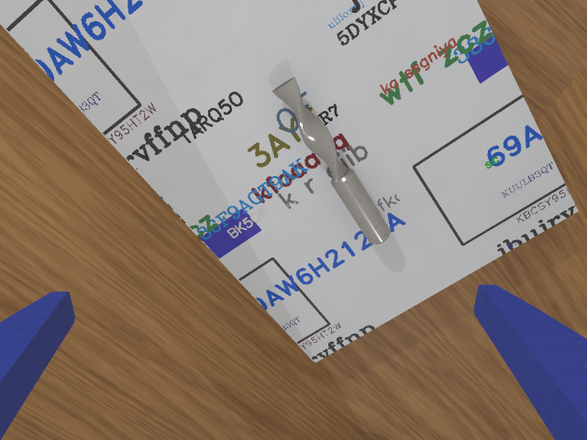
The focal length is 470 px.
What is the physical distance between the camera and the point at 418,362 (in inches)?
11.24

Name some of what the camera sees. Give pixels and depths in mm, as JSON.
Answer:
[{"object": "book", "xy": [254, 165], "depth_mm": 210}]

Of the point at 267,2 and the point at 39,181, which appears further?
the point at 39,181

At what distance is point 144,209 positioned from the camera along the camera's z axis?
23.3 centimetres

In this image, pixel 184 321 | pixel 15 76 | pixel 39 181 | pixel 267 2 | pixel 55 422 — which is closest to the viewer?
pixel 267 2

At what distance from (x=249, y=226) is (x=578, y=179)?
0.17m

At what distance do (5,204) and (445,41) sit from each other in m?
0.22

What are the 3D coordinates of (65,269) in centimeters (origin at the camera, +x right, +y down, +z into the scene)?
(-12.0, 2.6, 24.6)

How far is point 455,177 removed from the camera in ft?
0.71

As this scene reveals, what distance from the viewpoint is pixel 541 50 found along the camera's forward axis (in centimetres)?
20.9

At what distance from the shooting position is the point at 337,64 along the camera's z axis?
19.3 cm

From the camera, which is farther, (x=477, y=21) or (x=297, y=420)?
(x=297, y=420)

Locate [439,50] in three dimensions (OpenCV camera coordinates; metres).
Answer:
(0.061, -0.070, 0.193)

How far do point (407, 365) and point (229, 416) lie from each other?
0.12 m

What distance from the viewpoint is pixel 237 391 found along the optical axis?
0.29 meters

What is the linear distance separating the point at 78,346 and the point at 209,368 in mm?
76

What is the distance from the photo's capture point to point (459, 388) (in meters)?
0.30

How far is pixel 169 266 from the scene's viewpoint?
9.77 inches
